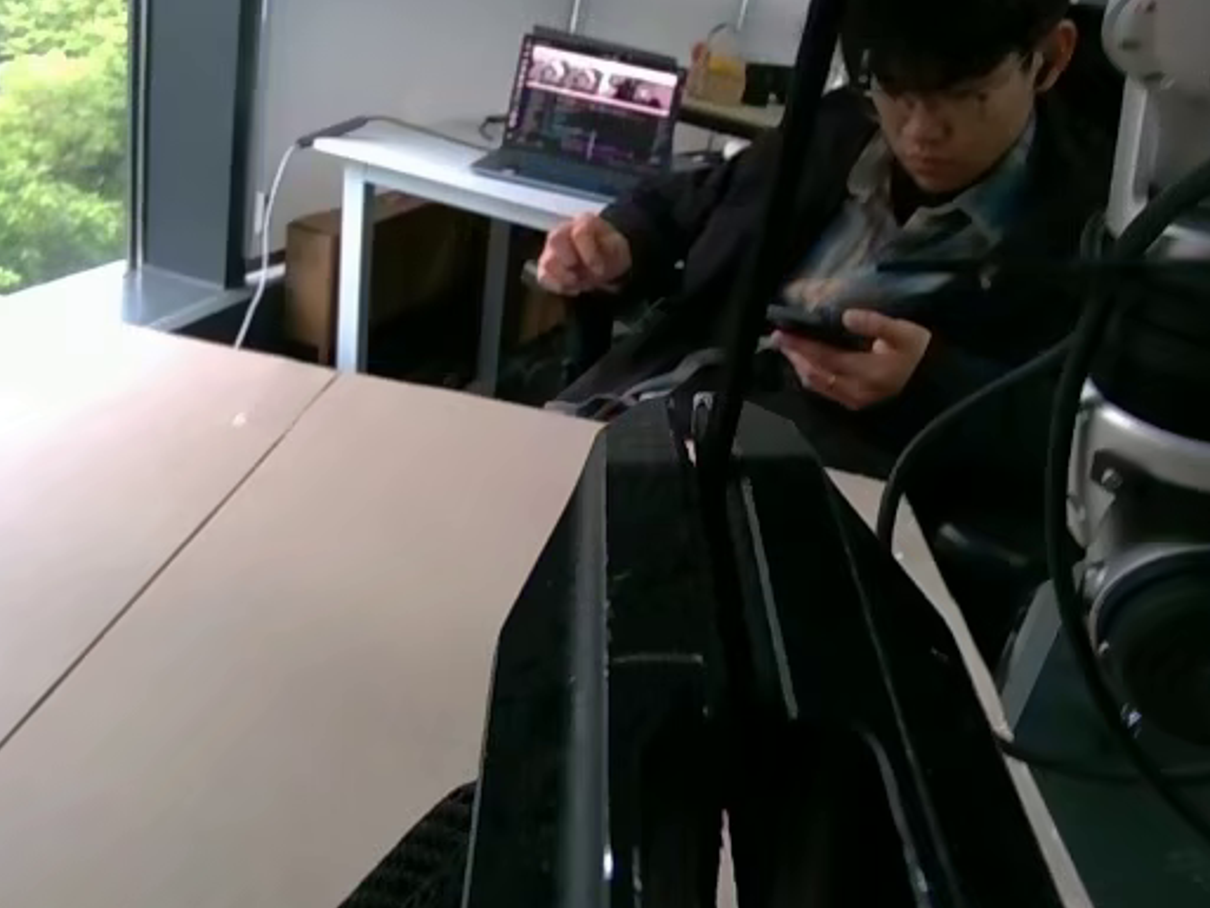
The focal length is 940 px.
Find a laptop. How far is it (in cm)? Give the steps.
Pixel: (590, 116)
Opposite edges: (509, 99), (670, 136)
Span in pixels = sqrt((670 - 509)^2 + (136 - 99)^2) = 165 px
Actual span: about 27.8 cm
Depth = focal length * actual span / span in pixels = 940 * 27.8 / 165 = 158.4 cm
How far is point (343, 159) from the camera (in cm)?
143.4
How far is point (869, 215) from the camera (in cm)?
94.7
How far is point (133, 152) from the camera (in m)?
1.52
